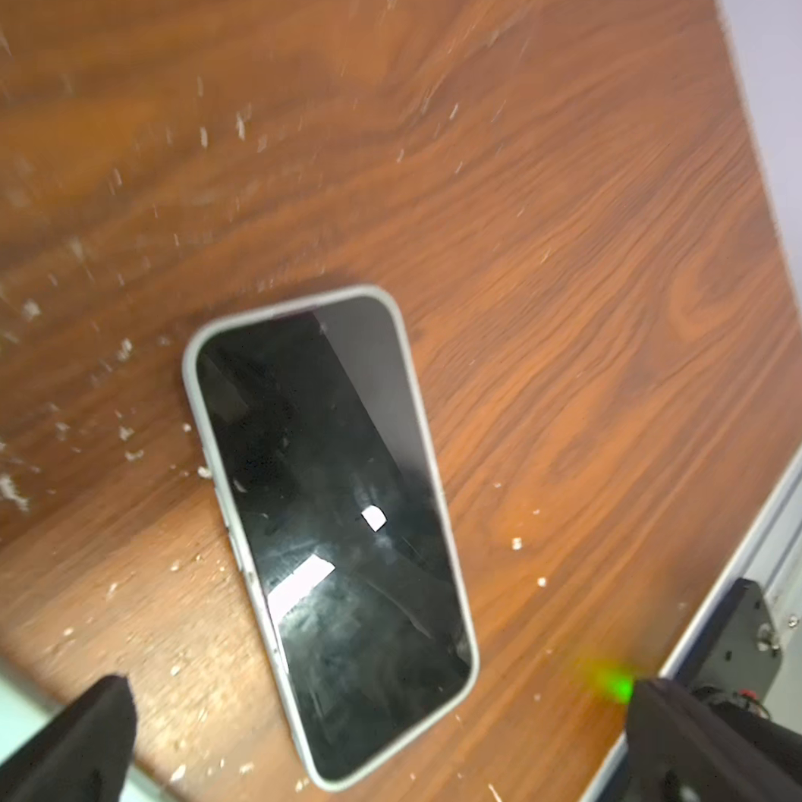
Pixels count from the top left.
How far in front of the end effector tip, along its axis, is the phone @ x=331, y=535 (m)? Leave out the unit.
0.076
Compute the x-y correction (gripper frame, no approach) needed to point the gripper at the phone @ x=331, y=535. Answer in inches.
left 0.6 / down 1.4
